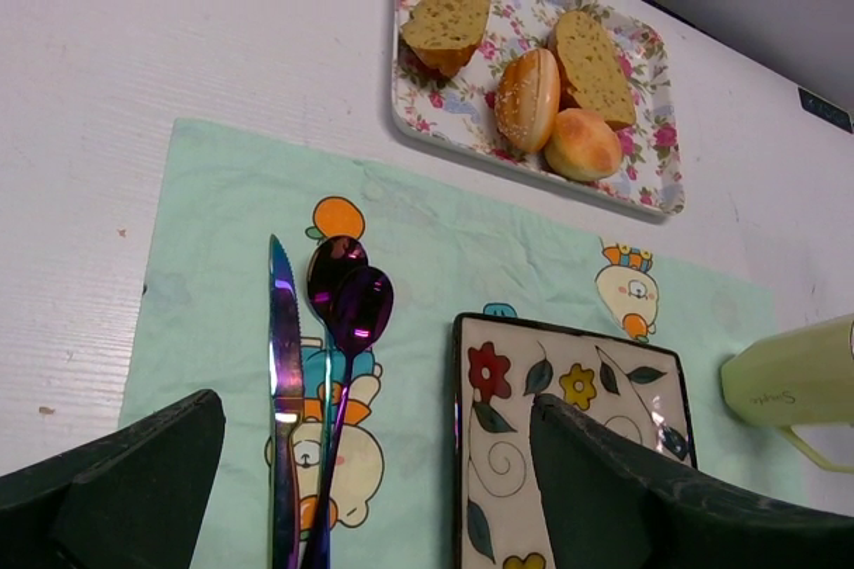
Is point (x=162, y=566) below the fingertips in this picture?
yes
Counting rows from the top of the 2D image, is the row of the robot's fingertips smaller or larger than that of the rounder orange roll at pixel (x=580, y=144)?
larger
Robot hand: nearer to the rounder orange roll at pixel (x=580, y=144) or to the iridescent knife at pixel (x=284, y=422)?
iridescent knife
